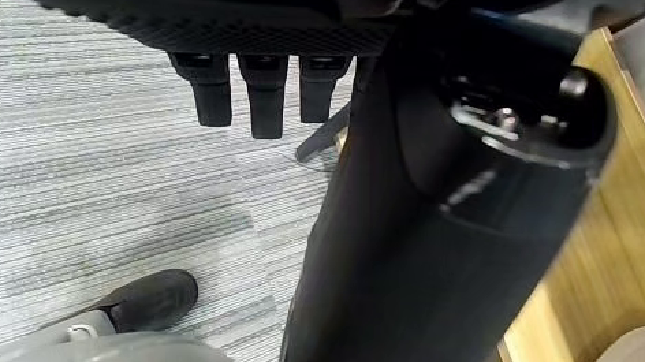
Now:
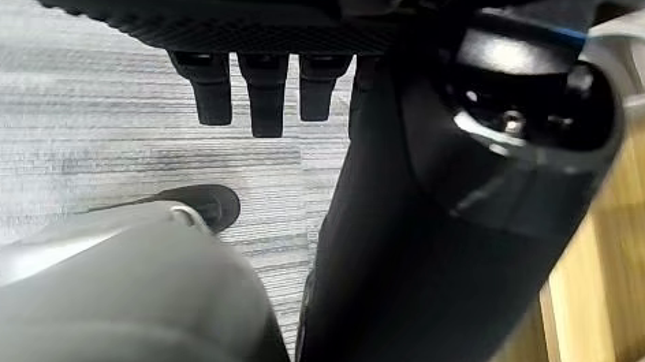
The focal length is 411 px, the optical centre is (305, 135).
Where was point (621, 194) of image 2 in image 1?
hidden
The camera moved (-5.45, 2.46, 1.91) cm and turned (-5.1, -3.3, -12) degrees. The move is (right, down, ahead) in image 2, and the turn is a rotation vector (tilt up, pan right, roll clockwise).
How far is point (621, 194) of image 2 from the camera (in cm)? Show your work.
In image 1: hidden, so can't triangulate
Depth ≈ 40.2 cm
